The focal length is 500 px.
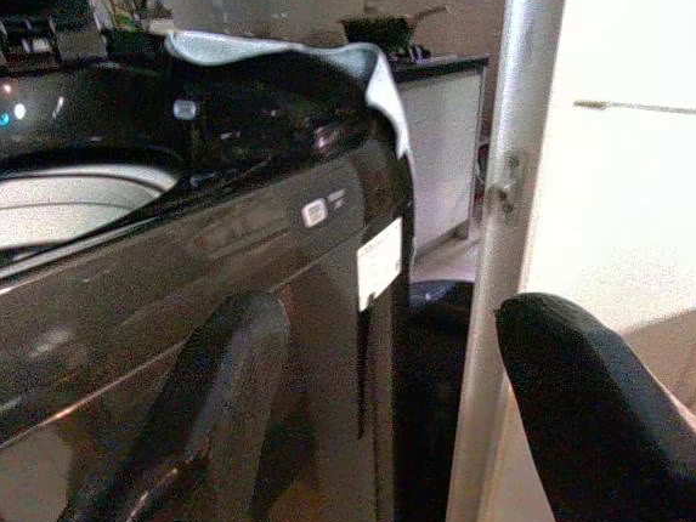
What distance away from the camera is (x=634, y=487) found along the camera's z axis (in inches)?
2.35

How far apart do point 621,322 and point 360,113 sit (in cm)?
26.9

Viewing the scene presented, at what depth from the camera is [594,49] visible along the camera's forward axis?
0.333 metres

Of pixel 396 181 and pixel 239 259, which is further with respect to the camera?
pixel 396 181

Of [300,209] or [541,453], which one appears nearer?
[541,453]

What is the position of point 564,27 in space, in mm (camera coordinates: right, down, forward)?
(147, -159, 332)

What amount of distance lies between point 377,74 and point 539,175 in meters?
0.144

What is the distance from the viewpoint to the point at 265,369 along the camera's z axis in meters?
0.083

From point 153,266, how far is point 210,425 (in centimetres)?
16.1

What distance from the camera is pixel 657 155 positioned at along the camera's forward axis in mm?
342

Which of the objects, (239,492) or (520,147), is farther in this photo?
(520,147)

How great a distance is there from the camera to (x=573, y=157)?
1.203ft

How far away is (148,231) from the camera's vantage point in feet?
0.677

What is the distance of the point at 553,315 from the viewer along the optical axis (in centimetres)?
8.7

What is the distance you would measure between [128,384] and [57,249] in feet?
0.212

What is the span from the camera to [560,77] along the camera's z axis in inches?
13.62

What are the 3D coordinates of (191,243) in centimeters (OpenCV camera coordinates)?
(-7.1, -0.8, 22.4)
